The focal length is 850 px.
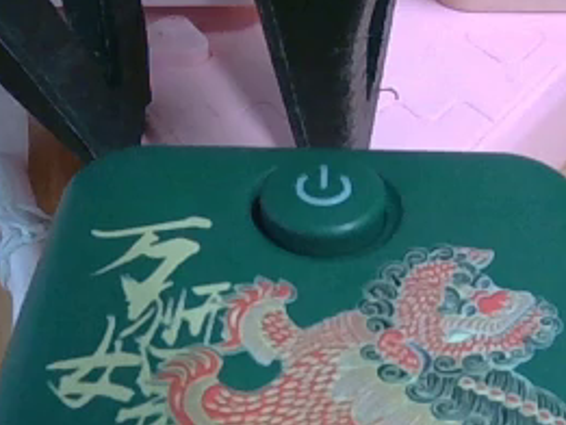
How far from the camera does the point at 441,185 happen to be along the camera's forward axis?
0.09m

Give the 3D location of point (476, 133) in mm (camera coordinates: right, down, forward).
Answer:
(36, -14, 157)

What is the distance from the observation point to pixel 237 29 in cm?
17.3

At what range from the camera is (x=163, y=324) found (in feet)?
0.24

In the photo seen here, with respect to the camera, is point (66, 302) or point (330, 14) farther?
point (330, 14)

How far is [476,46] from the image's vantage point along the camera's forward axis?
0.558ft

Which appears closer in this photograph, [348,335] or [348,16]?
[348,335]

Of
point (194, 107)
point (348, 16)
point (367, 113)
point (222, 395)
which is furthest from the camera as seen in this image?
point (194, 107)

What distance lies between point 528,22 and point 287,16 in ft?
0.30

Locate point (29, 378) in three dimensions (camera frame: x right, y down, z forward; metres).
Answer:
(-0.021, 0.014, 0.070)

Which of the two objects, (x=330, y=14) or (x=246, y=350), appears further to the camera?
(x=330, y=14)

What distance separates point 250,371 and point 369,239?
19mm

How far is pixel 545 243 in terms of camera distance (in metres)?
0.08

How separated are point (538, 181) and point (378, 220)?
0.063 ft

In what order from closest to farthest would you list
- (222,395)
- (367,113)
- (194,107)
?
(222,395) < (367,113) < (194,107)

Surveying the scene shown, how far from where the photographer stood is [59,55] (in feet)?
0.43

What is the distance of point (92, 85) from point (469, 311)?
0.09 m

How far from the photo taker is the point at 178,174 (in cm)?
8.8

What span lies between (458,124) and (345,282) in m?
0.09

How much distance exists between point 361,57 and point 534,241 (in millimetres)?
38

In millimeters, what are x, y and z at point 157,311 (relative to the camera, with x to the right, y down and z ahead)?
(-11, 9, 74)

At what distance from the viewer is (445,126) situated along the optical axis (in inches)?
6.16

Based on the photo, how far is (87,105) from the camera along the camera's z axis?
0.453 feet
